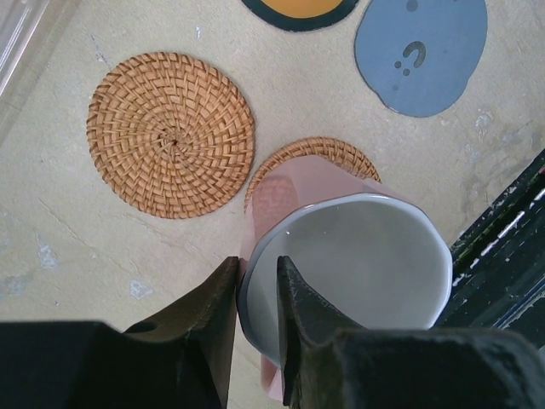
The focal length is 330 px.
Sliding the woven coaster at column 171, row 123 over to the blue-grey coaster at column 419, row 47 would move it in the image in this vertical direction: up.
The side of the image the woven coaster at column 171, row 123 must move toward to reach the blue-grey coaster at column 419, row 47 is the right.
